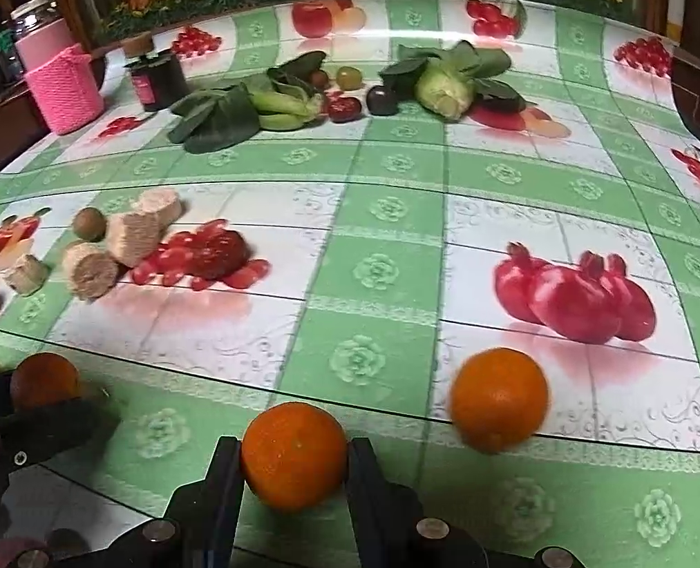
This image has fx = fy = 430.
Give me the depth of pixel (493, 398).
12.0 centimetres.

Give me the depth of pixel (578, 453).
13.0 centimetres.

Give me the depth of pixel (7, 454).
8.9 centimetres.

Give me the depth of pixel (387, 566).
6.6 centimetres.

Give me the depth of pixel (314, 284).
19.3 centimetres.

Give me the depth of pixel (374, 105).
31.9 centimetres.

